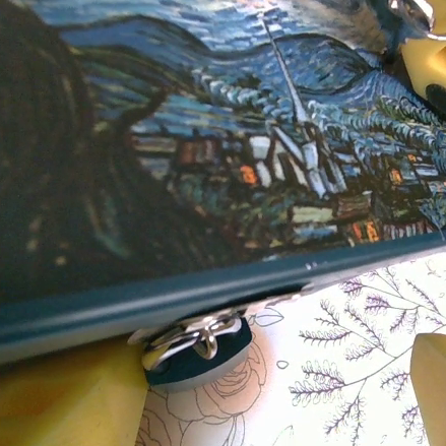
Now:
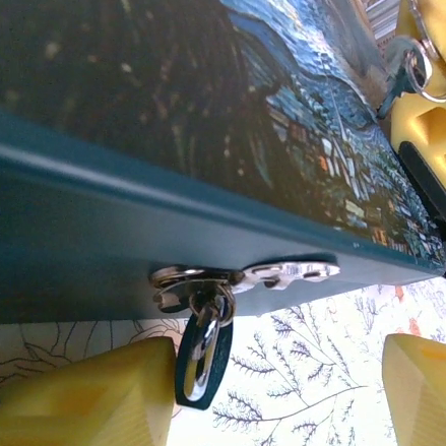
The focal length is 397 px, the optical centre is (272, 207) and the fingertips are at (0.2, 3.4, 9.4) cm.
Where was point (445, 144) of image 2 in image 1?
out of view
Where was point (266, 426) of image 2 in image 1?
[351, 389]
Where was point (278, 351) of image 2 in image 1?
[351, 312]
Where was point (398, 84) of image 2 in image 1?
[397, 32]
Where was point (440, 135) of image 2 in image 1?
out of view
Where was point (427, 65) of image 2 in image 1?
[423, 6]
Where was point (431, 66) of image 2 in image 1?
[429, 1]
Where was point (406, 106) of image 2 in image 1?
[418, 46]
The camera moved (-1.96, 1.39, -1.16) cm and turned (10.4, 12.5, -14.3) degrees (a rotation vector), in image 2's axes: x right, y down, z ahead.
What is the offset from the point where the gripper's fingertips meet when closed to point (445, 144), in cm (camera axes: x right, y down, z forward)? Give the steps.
Match in image 1: out of view, so can't triangulate
Depth: about 10.8 cm
Right of the camera = (x - centre x) * depth / focal length = (445 - 272) * 10.8 / 397 = 4.7 cm
Down from the camera = (y - centre y) * depth / focal length = (144 - 207) * 10.8 / 397 = -1.7 cm
From the fingertips = (right, down, depth) - fingertips = (4.7, -1.7, 10.8) - (0.2, 3.4, 9.4) = (4.5, -5.1, 1.4) cm
Would the fingertips close on that exact spot? no
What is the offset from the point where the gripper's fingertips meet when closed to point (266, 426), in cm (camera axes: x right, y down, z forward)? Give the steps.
Match in image 1: (351, 389)
Lens distortion: small
Corrected for the turn = (351, 389) rotated by (-10.4, -12.5, 14.3) degrees = (206, 488)
Disparity in y = 488 - 426 = 62 px
Pixels from centre = 488 - 207 = 281 px
Depth = (focal length * move down - pixels from centre * move ahead) / disparity = (397 * 1.39 - 281 * (-1.16)) / 62 = (551.83 - (-325.96)) / 62 = 877.79 / 62 = 14.2 cm
Right of the camera = (x - centre x) * depth / focal length = (266 - 272) * 14.2 / 397 = -0.2 cm
Down from the camera = (y - centre y) * depth / focal length = (426 - 207) * 14.2 / 397 = 7.8 cm
From the fingertips = (right, down, depth) - fingertips = (-0.2, 7.8, 14.2) - (0.2, 3.4, 9.4) = (-0.4, 4.4, 4.8) cm
Would the fingertips close on that exact spot? no
